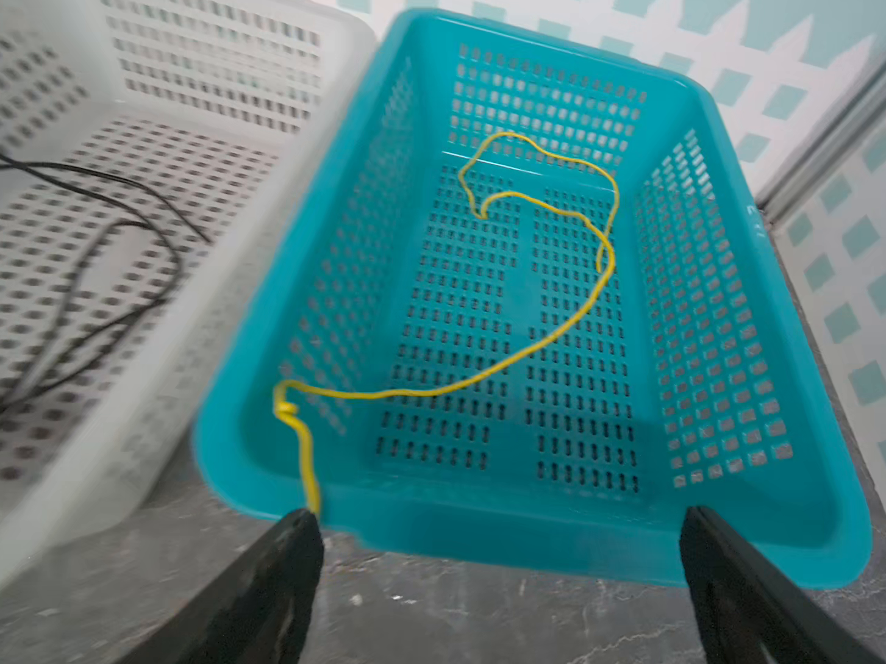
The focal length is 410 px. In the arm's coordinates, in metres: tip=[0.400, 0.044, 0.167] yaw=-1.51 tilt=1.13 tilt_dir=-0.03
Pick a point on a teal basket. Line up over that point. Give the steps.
Teal basket: at (557, 545)
Going straight down, the gripper lands at: (447, 601)
Offset right in the picture ≈ 0.029 m
Offset up in the picture ≈ 0.009 m
Picture right, in the arm's axes = (cos(yaw), sin(yaw)) = (cos(-1.51), sin(-1.51)) = (0.061, -0.998)
Picture up, in the arm's axes = (-sin(yaw), cos(yaw)) = (0.998, 0.061)
Move = offset right × picture right + offset up × picture up = 0.029 × (0.061, -0.998) + 0.009 × (0.998, 0.061) = (0.011, -0.028) m
New position = tip + move = (0.400, 0.044) + (0.011, -0.028) = (0.411, 0.016) m
Length of the move = √(0.011² + (-0.028)²) = 0.030 m
Lined up before moving (within 0.02 m)? 0.030 ≥ 0.02, so no
